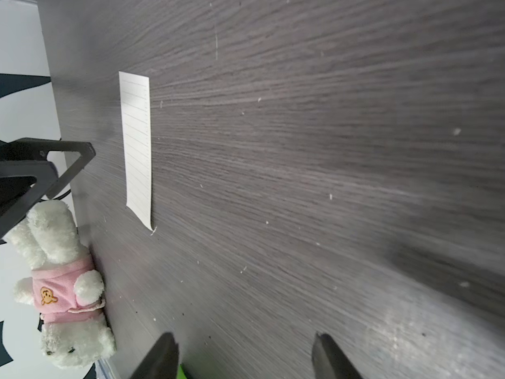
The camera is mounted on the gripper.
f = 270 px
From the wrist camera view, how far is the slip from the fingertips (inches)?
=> Approximately 9.3 inches
